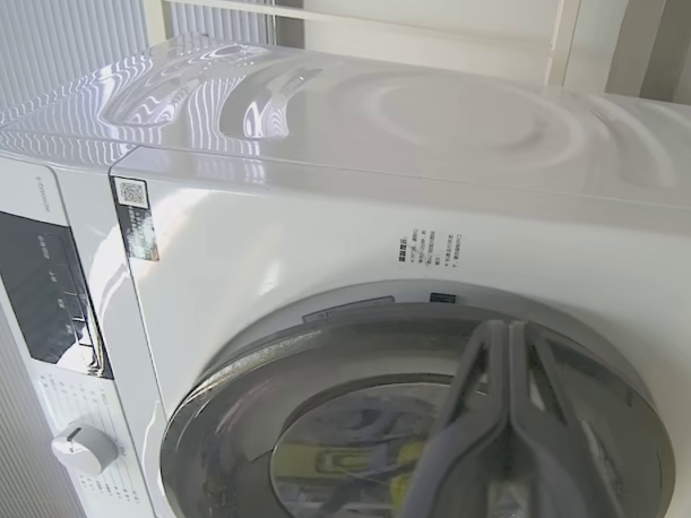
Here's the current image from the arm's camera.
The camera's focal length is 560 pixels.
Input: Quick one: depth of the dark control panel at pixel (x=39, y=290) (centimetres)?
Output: 48.4 cm
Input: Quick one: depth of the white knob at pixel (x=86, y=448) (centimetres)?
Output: 56.4 cm
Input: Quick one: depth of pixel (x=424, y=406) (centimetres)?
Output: 45.9 cm
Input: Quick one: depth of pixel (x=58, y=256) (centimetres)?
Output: 45.7 cm
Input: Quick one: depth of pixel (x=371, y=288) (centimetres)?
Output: 41.0 cm
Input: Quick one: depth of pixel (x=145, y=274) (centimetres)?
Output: 44.5 cm
